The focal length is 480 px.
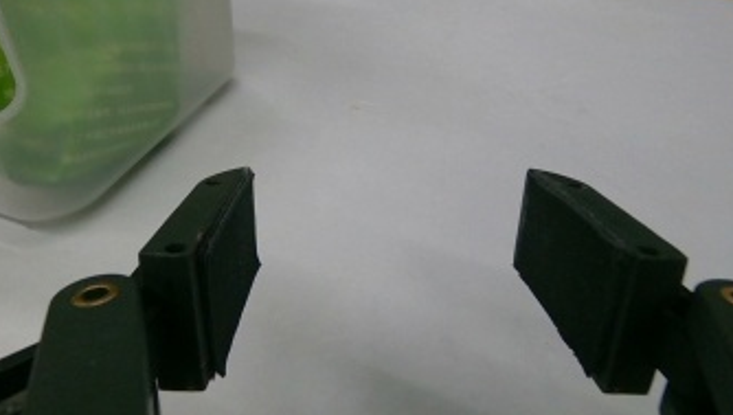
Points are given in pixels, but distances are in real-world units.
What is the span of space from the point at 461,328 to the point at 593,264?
69 mm

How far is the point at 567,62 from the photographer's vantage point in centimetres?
25.5

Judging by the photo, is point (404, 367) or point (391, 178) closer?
point (404, 367)

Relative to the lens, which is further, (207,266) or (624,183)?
(624,183)

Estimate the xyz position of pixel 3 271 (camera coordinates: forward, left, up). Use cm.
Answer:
(15.4, 12.1, -2.1)

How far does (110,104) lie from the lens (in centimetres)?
16.1

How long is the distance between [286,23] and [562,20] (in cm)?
17.1

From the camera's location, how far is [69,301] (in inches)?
2.54

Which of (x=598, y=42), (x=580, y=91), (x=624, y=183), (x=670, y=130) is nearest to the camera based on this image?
(x=624, y=183)

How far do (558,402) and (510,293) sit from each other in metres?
0.034

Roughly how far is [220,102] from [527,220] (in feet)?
0.573

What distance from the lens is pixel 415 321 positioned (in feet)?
0.466

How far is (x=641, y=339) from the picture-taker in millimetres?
73

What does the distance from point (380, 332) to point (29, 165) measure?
121mm

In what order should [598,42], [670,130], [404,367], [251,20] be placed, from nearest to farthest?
[404,367], [670,130], [598,42], [251,20]

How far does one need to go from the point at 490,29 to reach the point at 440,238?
175 millimetres

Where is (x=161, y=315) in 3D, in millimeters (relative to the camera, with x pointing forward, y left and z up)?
(70, 31, -16)

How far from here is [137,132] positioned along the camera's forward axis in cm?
17.8

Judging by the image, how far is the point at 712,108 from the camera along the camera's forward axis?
223 millimetres

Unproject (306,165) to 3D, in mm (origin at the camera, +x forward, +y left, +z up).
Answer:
(193, 25, 17)

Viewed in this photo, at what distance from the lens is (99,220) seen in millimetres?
171

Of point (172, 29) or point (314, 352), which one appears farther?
point (172, 29)

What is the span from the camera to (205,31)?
20.1 cm
